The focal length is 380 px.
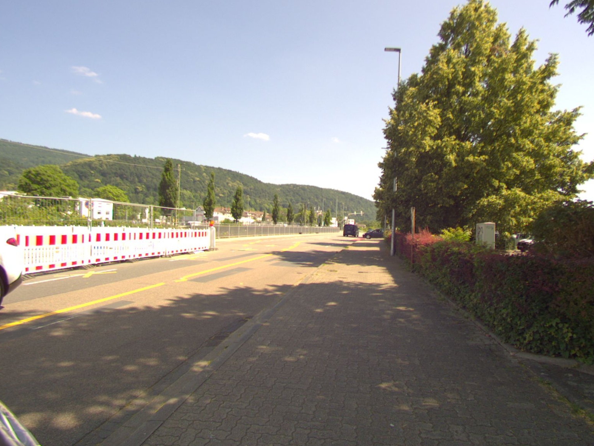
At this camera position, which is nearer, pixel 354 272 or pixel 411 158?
pixel 354 272

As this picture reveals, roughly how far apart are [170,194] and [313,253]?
45.5ft

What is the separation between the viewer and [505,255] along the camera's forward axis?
5.61 meters

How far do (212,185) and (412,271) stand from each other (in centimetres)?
2786

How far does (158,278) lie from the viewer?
386 inches

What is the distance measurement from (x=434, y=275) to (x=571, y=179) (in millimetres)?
10230

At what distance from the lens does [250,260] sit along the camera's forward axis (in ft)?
52.9

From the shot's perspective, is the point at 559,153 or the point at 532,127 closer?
the point at 532,127

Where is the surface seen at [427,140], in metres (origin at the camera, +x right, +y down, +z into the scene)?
(5.03, -3.08, 14.74)

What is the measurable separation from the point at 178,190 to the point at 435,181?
20.6 meters

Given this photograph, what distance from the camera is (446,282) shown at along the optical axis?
26.1ft

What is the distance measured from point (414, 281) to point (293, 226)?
49.9 metres

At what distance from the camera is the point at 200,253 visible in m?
18.5

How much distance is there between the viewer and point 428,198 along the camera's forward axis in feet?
51.6

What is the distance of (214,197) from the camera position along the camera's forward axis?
121 ft

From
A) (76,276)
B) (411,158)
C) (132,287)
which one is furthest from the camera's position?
(411,158)

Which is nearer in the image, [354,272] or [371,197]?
[354,272]

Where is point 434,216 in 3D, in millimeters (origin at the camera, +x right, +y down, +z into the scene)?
(5575, -259, 15508)

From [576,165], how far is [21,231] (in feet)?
67.1

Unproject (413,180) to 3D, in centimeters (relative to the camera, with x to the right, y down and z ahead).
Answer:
(478, -170, 1570)

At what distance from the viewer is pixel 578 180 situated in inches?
606

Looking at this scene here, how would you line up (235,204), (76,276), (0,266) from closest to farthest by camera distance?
(0,266), (76,276), (235,204)

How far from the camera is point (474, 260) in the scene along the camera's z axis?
5997 mm
